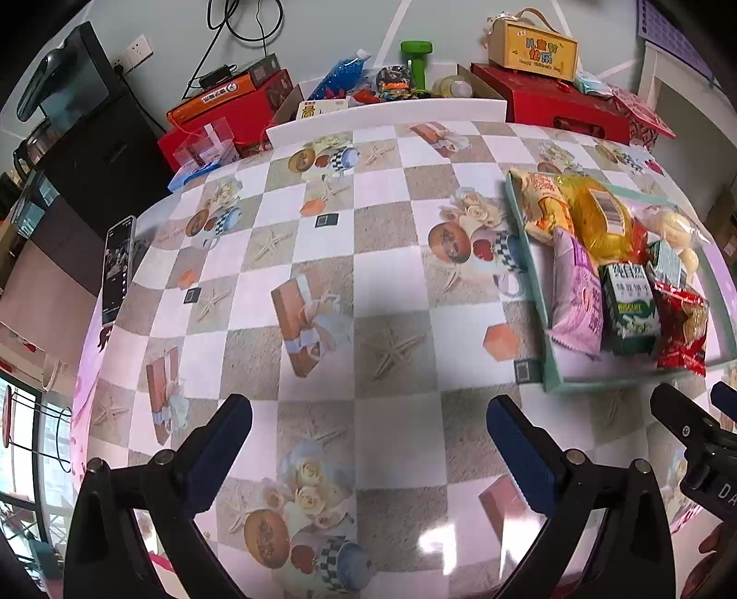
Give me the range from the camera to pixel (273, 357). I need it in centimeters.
22.9cm
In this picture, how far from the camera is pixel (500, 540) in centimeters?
13.4cm
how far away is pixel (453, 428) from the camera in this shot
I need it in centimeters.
18.0cm
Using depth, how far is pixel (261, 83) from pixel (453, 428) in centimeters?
67.6cm
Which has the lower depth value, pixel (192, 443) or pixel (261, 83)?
pixel (192, 443)
